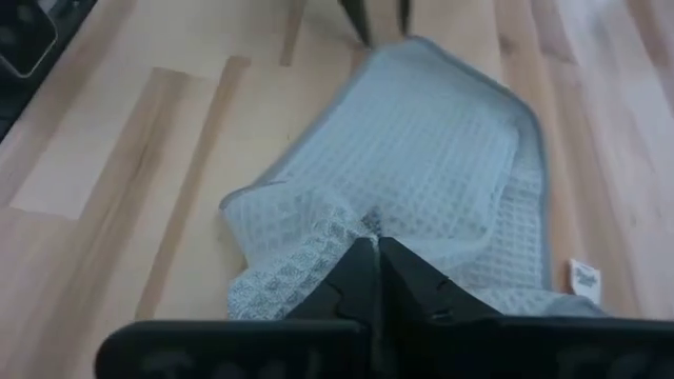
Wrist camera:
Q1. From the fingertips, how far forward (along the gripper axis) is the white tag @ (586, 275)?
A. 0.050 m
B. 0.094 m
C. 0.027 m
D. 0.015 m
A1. B.

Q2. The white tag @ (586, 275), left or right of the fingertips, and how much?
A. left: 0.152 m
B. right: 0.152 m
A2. B.

